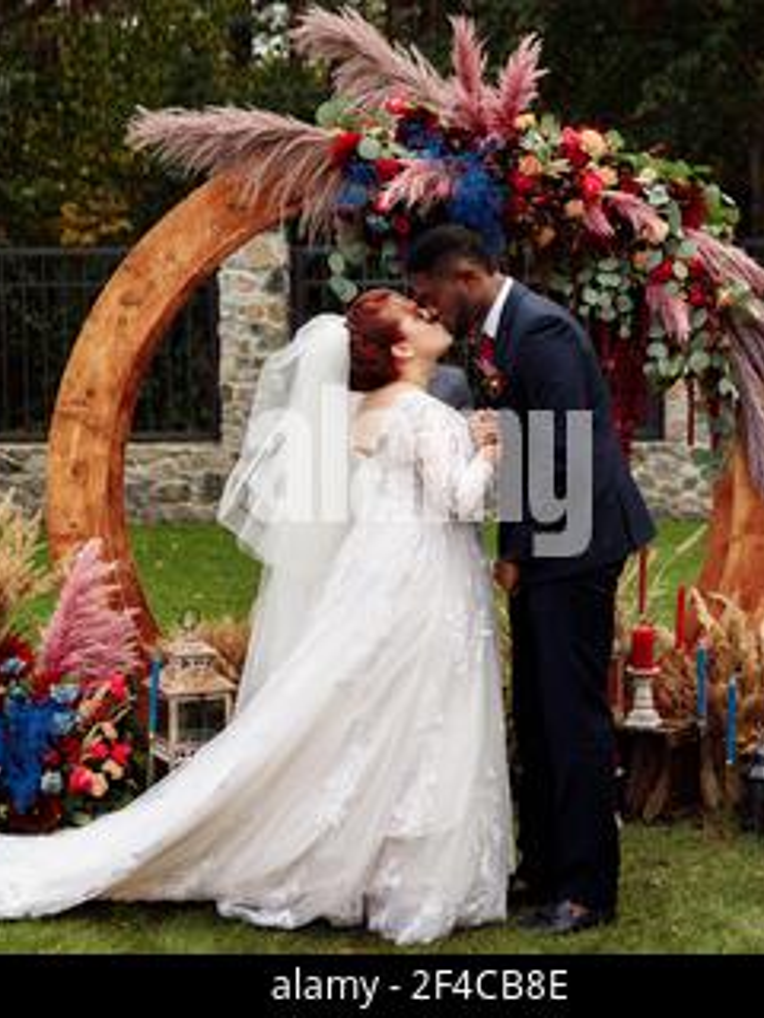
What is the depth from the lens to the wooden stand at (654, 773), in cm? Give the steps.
Edge pixels: (663, 721), (663, 823)
Physical size across the line of sight ≈ 33.8 cm
Size in pixels = 823 − 721 = 102 px
Focal length ≈ 2010 px
Distance from the camera = focal length × physical size / size in pixels = 2010 × 33.8 / 102 = 666.1 cm
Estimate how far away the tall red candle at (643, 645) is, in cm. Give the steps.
Edge pixels: (643, 621), (641, 669)
Physical size across the line of sight ≈ 15.6 cm
Size in pixels = √((643 − 641)² + (669 − 621)²) = 48 px
Distance from the camera = focal length × physical size / size in pixels = 2010 × 15.6 / 48 = 653.2 cm
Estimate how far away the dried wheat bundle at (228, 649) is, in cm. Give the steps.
Edge pixels: (238, 615), (238, 680)
Physical size across the line of sight ≈ 22.5 cm
Size in pixels = 680 − 615 = 65 px
Distance from the camera = focal length × physical size / size in pixels = 2010 × 22.5 / 65 = 695.8 cm
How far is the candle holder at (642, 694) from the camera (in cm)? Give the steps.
Edge pixels: (645, 670), (641, 728)
Physical size across the line of sight ≈ 19.3 cm
Size in pixels = √((645 − 641)² + (728 − 670)²) = 58 px
Distance from the camera = focal length × physical size / size in pixels = 2010 × 19.3 / 58 = 668.8 cm
